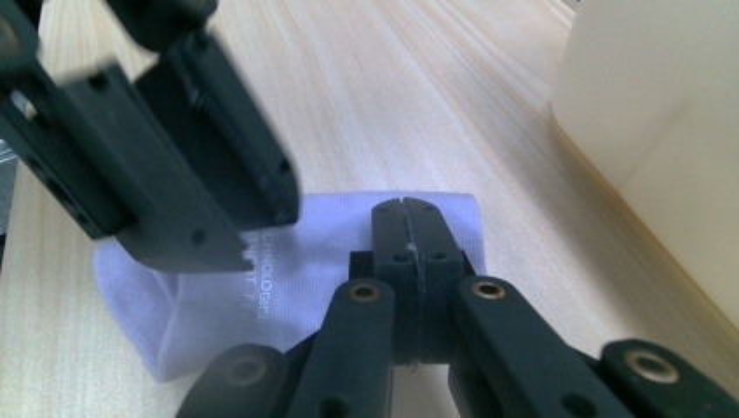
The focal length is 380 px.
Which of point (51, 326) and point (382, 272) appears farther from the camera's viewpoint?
point (51, 326)

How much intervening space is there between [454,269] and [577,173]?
100mm

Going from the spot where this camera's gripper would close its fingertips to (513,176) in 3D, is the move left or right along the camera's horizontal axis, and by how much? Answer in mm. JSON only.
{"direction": "right", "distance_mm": 45}

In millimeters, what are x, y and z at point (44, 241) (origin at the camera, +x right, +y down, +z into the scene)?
(-128, 13, 148)

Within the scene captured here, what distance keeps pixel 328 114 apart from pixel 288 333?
108 millimetres

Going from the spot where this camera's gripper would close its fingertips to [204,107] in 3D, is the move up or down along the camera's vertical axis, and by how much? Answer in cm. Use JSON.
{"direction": "up", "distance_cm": 2.8}

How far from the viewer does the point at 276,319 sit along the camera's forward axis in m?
0.092

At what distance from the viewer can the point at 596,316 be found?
0.114 metres

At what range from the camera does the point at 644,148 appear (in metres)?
0.111

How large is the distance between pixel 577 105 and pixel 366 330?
122 mm

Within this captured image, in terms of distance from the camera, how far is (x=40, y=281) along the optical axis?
0.139 meters

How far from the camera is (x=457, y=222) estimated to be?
98mm

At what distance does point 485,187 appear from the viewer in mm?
141

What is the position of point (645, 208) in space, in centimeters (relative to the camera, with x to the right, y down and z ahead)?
(8.8, 0.0, 11.9)

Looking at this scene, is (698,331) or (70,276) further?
(70,276)

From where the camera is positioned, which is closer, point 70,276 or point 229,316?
point 229,316

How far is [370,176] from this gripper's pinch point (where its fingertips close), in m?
0.042

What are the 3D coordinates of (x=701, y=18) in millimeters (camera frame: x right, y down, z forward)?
(74, -42, 84)

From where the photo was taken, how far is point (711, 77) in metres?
0.085

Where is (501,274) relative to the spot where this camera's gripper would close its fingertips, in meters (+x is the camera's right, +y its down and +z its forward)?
(0.034, 0.015, 0.011)

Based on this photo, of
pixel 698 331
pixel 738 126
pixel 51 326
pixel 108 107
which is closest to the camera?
pixel 108 107

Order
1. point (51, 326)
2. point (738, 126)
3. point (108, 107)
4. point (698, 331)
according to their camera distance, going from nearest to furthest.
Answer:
point (108, 107)
point (738, 126)
point (698, 331)
point (51, 326)

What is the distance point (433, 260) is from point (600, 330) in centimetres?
8.0

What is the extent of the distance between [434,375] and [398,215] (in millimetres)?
54

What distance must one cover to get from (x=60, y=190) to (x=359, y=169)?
99 mm

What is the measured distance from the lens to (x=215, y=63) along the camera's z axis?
7.7cm

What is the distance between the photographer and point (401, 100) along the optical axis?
6.63 inches
